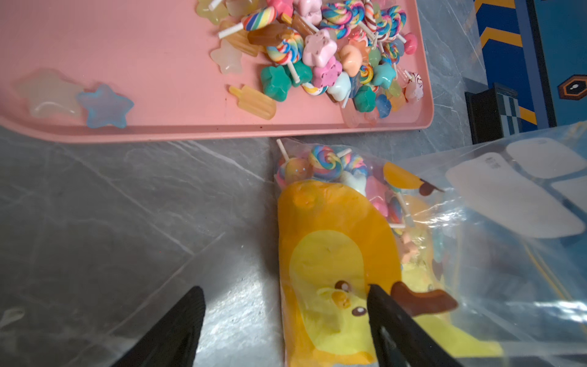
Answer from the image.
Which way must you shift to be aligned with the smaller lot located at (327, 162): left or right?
Right, I think.
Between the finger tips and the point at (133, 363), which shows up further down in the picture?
In the picture, the point at (133, 363) appears further down.
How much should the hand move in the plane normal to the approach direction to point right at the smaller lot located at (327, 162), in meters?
Shift 0.026 m to the right and 0.037 m up.
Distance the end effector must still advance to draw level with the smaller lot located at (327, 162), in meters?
0.064 m ahead.
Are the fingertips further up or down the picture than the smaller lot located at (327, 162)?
The fingertips are further down in the picture.
